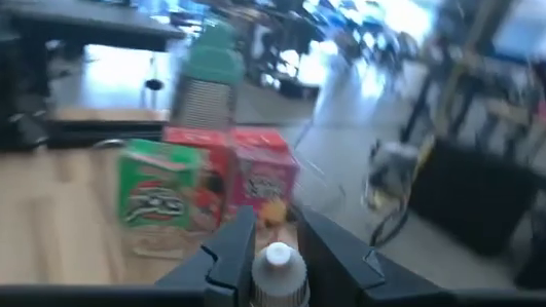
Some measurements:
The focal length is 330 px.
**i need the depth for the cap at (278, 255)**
8.8 centimetres

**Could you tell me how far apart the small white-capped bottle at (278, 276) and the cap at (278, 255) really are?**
0.6 centimetres

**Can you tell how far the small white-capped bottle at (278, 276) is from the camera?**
8.7 centimetres

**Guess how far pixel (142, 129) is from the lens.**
61.7 centimetres

